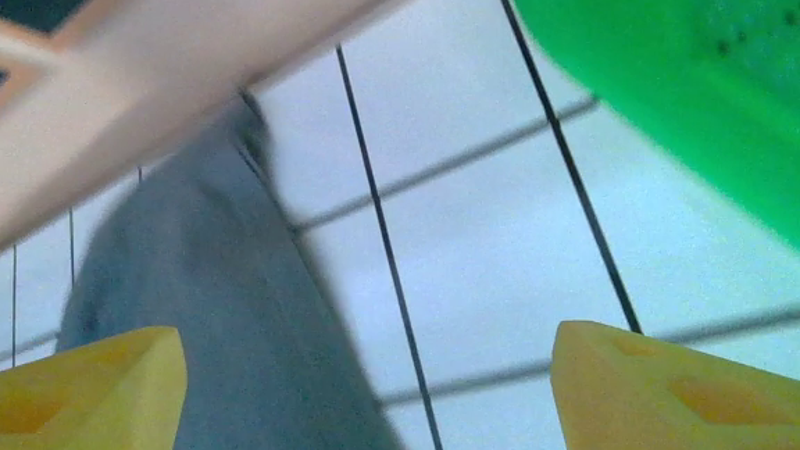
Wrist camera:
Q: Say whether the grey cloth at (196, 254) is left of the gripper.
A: yep
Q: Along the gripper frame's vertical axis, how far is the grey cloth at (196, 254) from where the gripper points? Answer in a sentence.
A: The gripper should go 6.0 inches down.
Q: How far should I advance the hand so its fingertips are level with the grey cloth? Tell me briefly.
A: 8.9 inches more.
